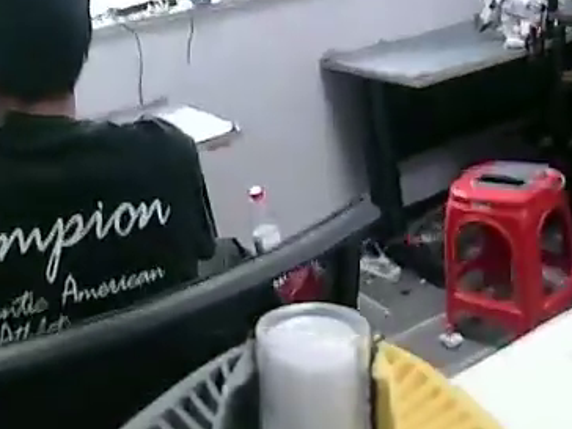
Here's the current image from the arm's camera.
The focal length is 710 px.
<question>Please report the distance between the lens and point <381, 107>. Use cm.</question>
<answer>224.5cm</answer>
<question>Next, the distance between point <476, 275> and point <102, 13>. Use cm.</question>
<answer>134.2cm</answer>
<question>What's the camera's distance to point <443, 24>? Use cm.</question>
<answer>253.9cm</answer>
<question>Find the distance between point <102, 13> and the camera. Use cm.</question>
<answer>213.4cm</answer>
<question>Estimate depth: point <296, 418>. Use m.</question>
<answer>0.123m</answer>
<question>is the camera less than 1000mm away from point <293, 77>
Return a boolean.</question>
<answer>false</answer>
